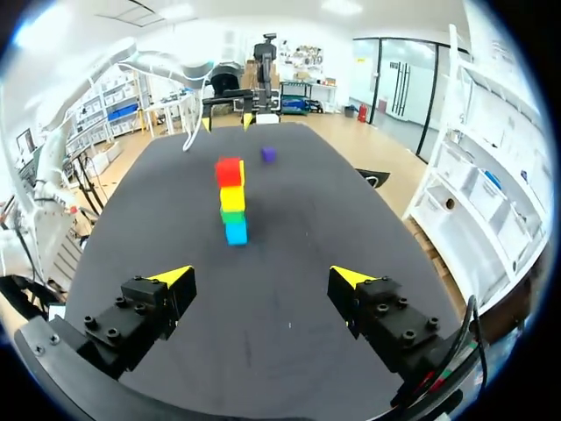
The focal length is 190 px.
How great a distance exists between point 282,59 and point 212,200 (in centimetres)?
463.6

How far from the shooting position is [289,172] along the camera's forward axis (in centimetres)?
44.5

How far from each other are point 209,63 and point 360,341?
2.368 feet

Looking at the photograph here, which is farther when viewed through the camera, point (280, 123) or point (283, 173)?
point (280, 123)

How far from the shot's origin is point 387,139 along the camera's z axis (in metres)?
3.145

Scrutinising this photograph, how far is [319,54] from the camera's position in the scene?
3418 millimetres

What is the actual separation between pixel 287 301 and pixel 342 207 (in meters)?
0.220

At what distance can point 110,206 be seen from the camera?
339 millimetres

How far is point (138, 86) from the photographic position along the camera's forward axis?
8.944 feet

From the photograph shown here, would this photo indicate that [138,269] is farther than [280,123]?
No

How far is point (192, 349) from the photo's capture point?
6.09 inches

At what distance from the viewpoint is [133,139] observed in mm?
3039

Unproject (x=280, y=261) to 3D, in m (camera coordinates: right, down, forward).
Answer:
(0.018, 0.084, 0.261)

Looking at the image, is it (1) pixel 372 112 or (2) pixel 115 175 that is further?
(1) pixel 372 112

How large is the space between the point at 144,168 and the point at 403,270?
0.689 metres

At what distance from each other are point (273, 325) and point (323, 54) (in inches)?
208.03

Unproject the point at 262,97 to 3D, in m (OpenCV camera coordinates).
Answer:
(-0.087, -1.546, 2.385)

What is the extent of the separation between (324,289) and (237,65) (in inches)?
21.06

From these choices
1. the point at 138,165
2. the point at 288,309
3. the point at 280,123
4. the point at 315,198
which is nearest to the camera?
the point at 288,309

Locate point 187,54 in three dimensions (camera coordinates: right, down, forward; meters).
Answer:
(-0.248, -0.455, 0.386)

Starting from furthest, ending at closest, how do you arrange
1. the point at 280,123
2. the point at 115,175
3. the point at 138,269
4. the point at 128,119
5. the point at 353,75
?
the point at 353,75, the point at 128,119, the point at 115,175, the point at 280,123, the point at 138,269

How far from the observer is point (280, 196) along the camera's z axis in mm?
375

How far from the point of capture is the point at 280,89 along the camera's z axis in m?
3.497
